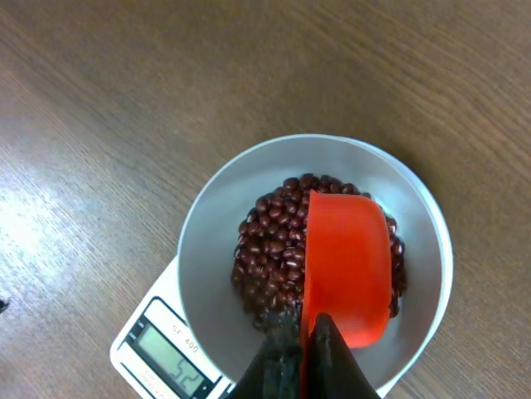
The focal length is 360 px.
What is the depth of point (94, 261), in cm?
26.7
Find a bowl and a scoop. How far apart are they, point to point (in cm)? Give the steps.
Bowl: pixel (289, 155), depth ≈ 17.8 cm
Scoop: pixel (349, 256), depth ≈ 10.9 cm
Difference in the image plane ≈ 4.5 cm
Depth difference = 17.8 − 10.9 = 6.9 cm
Straight-line distance = √(difference in the image plane² + depth difference²) = √(4.5² + 6.9²) = 8.2 cm
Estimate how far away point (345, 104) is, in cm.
25.1
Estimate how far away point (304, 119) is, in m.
0.255
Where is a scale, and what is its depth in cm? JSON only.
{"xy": [162, 364], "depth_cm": 23.1}
